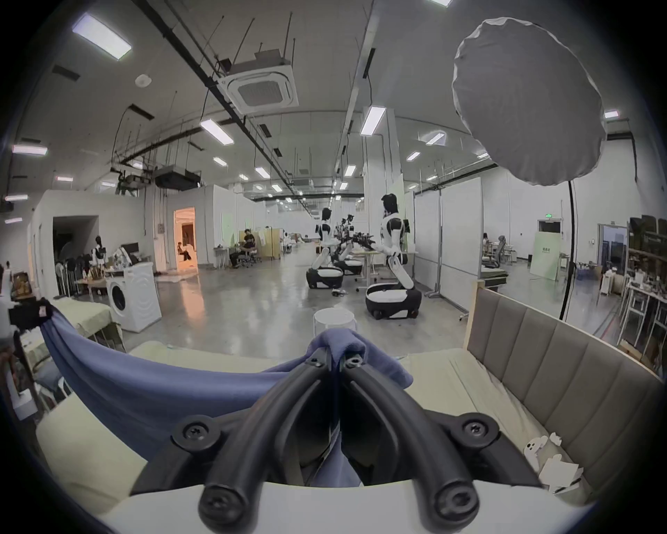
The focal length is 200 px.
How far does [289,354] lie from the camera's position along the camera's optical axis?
68.10 inches

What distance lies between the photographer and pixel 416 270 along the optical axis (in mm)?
4002

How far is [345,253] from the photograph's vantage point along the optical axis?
5.158m

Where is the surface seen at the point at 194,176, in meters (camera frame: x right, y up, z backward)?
(-5.044, 3.307, -5.554)

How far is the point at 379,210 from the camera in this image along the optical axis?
580.0cm

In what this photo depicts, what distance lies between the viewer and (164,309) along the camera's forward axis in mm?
2571

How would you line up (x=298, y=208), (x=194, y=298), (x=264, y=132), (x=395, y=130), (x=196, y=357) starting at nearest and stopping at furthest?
(x=196, y=357), (x=194, y=298), (x=395, y=130), (x=264, y=132), (x=298, y=208)

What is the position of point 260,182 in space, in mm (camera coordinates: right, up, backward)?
(-3179, 3654, -7715)

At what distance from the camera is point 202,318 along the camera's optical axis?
2.403 metres

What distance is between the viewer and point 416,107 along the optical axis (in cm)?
464.6

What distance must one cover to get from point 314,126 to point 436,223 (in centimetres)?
572.8

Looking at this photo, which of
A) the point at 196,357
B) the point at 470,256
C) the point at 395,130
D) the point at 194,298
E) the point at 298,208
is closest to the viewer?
the point at 196,357

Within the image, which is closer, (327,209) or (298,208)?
(327,209)

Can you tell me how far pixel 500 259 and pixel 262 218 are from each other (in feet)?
27.680

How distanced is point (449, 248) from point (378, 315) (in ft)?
5.113

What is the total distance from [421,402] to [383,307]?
5.747 ft

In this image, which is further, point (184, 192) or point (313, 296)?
point (184, 192)

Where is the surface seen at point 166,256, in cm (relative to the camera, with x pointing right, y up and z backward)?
(-656.0, 42.0, -599.5)

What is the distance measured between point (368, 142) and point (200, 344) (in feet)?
21.706

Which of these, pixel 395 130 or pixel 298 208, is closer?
pixel 395 130

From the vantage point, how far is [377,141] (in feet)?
17.814

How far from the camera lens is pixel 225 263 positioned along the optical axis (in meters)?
6.709

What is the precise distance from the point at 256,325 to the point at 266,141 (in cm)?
746.3
